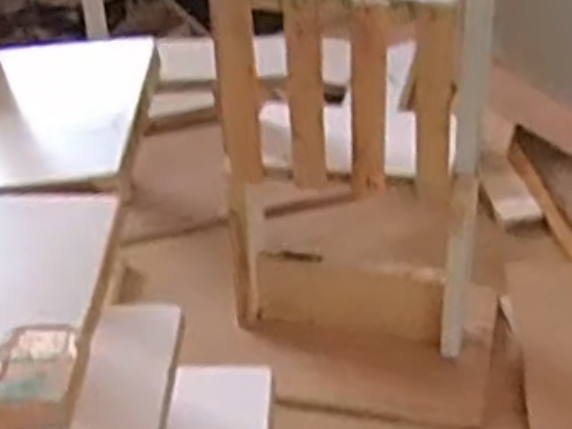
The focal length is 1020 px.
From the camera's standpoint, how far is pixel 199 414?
0.762 meters

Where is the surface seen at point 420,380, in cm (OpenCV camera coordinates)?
(12.9, 15.9, 96.7)

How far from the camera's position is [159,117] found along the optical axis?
1.064 meters

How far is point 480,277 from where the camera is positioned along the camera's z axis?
3.342ft

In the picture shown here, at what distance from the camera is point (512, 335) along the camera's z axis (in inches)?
38.49

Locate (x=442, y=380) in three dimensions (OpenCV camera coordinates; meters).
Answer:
(0.149, 0.158, 0.959)

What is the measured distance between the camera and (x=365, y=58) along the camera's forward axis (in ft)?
2.488

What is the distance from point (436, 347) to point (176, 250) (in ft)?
0.980

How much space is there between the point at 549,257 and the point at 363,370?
23.1cm

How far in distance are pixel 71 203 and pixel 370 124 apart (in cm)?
33.9

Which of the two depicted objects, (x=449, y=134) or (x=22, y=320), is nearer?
(x=22, y=320)

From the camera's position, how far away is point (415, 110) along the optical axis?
2.539ft

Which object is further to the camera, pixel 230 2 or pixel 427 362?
pixel 427 362

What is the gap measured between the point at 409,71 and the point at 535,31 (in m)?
1.505

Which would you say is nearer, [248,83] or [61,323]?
[61,323]

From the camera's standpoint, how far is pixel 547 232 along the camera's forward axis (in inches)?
42.61

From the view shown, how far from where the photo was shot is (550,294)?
1.002 meters

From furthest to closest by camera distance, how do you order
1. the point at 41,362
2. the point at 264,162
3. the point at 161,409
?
the point at 264,162 → the point at 161,409 → the point at 41,362

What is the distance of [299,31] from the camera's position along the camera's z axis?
2.476 feet

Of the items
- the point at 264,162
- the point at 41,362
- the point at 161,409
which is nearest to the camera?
the point at 41,362

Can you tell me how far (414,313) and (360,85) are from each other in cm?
26.9

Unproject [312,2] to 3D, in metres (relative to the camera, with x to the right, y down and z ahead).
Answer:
(0.020, -0.152, 0.738)

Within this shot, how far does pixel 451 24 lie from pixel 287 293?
356 mm
